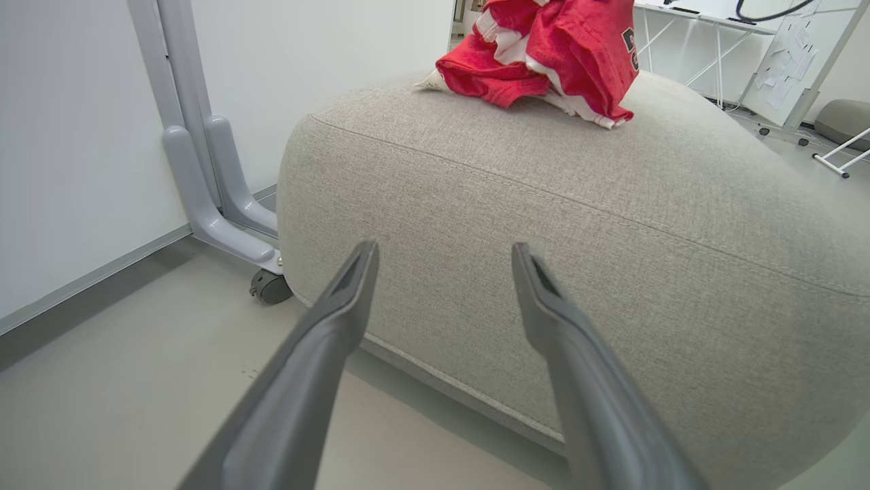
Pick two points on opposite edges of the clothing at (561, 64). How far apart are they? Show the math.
True span ≈ 17.4 cm
Edges: (436, 64), (638, 64)
Apparent span = 638 - 436 = 202 px
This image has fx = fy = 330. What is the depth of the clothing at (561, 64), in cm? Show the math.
Depth = focal length * true span / apparent span = 330 * 17.4 / 202 = 28.4 cm
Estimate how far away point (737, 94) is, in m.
2.86
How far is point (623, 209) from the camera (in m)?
0.23
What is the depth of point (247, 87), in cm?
55.5
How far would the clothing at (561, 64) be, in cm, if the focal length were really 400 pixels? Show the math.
Depth = focal length * true span / apparent span = 400 * 17.4 / 202 = 34.5 cm
